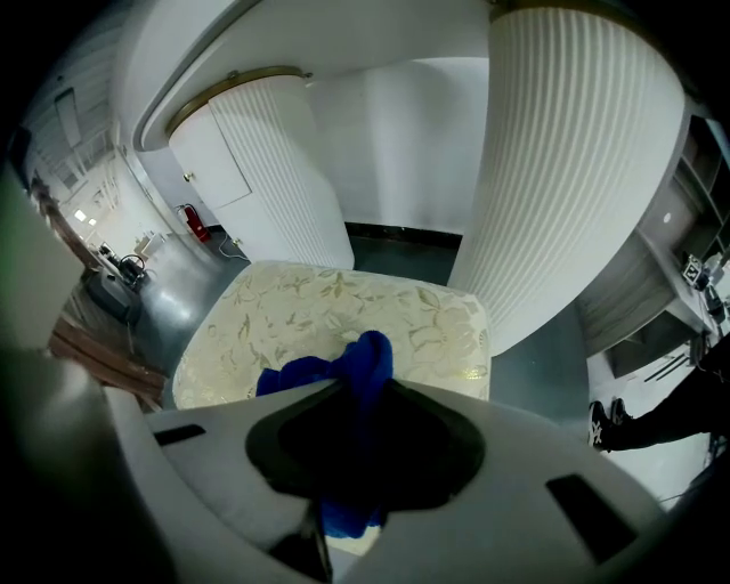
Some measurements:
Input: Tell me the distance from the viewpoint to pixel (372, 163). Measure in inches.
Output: about 23.0 inches
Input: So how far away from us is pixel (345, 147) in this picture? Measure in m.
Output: about 0.558 meters
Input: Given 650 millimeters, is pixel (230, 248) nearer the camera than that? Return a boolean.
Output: false
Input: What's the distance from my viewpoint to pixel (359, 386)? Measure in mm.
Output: about 100 millimeters
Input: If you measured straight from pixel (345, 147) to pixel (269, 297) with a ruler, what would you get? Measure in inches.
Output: about 27.5 inches
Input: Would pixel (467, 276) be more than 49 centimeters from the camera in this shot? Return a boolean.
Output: false
